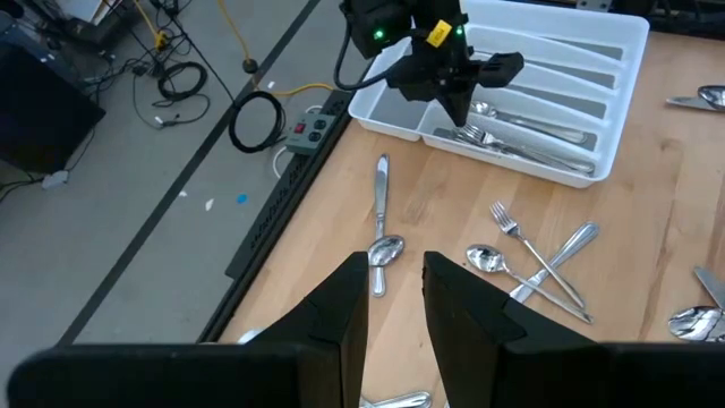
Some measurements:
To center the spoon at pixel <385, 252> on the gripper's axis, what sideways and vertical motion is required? Right by 18 mm, down by 186 mm.
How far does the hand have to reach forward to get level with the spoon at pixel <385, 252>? 380 mm.
